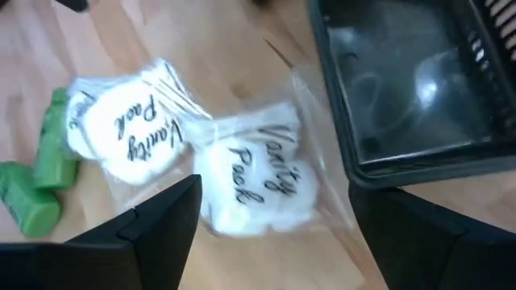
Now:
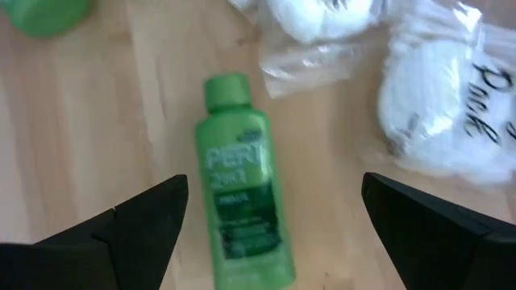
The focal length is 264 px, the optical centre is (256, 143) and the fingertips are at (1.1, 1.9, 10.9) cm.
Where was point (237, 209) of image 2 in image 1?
out of view
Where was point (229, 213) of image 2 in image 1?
out of view
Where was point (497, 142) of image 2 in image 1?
[261, 201]
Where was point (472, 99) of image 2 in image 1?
[237, 176]
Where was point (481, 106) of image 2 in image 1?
[241, 180]
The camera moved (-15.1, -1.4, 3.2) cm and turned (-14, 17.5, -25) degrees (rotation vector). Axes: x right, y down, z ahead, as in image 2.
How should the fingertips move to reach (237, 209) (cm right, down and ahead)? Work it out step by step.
In image 1: out of view, so can't triangulate
Depth by eye ~ 10.8 cm
Right of the camera = (x - centre x) * depth / focal length = (237 - 256) * 10.8 / 264 = -0.8 cm
Down from the camera = (y - centre y) * depth / focal length = (209 - 143) * 10.8 / 264 = 2.7 cm
Offset = (right, down, depth) - fingertips = (-0.8, 2.7, 10.8) - (1.1, 1.9, 10.9) = (-1.9, 0.8, -0.1) cm
If I closed now, would that point be between the fingertips? yes
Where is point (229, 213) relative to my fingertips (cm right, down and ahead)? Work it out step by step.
In image 1: out of view, so can't triangulate
Depth by eye ~ 10.8 cm
Right of the camera = (x - centre x) * depth / focal length = (229 - 256) * 10.8 / 264 = -1.1 cm
Down from the camera = (y - centre y) * depth / focal length = (213 - 143) * 10.8 / 264 = 2.9 cm
Offset = (right, down, depth) - fingertips = (-1.1, 2.9, 10.8) - (1.1, 1.9, 10.9) = (-2.2, 1.0, -0.1) cm
If I closed now, would that point be between the fingertips? maybe
